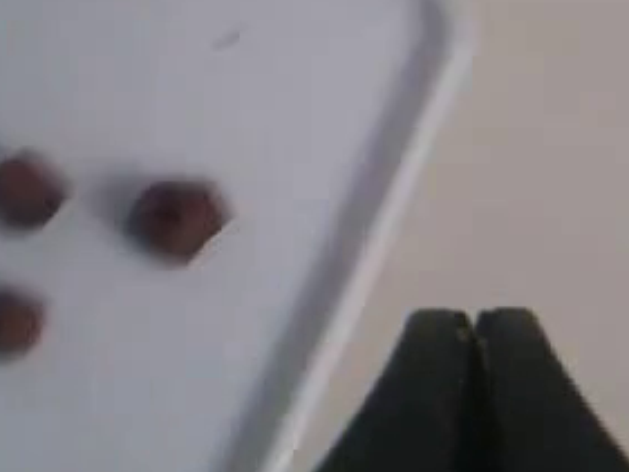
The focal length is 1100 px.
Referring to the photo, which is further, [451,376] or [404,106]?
[404,106]

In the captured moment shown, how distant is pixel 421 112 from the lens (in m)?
0.380

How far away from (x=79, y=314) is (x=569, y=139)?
171 millimetres

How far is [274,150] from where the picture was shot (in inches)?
15.14

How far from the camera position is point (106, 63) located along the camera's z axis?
1.326 ft

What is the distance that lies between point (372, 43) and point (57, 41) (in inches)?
4.48

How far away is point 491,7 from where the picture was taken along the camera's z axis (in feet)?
1.275

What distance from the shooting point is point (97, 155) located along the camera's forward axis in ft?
1.293

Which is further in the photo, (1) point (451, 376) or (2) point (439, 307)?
(2) point (439, 307)

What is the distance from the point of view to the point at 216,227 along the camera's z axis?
36.9cm

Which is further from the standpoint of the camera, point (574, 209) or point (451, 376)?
point (574, 209)

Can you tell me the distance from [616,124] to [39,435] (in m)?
0.210

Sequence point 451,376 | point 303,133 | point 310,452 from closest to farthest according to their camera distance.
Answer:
point 451,376 < point 310,452 < point 303,133

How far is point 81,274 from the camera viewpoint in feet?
1.256

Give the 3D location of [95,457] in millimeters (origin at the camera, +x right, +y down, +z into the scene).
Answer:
(-66, 66, 366)

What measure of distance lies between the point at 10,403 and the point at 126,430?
0.126 ft

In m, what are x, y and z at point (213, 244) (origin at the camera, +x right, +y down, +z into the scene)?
(-0.033, 0.002, 0.378)

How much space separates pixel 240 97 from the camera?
392mm

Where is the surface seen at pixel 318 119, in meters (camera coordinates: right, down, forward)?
(0.001, -0.040, 0.385)

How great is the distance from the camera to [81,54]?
407mm

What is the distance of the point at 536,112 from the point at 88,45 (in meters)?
0.162

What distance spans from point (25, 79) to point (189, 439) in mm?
141

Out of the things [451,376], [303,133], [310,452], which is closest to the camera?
[451,376]
